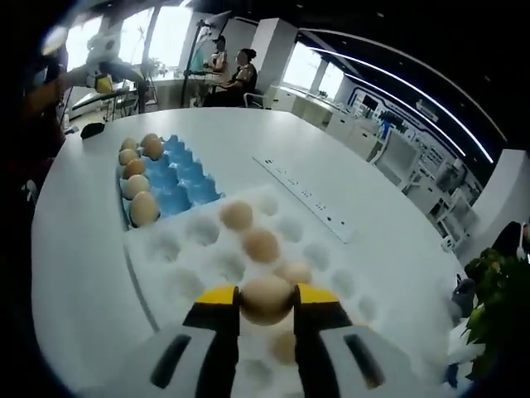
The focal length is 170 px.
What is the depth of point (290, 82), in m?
4.545
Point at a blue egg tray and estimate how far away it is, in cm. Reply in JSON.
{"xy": [180, 186], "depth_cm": 22.5}
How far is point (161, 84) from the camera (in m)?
1.397
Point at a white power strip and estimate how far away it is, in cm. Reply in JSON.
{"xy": [326, 215], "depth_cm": 33.4}
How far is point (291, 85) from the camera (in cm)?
466.8
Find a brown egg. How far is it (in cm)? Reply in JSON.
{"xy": [236, 215], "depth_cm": 20.8}
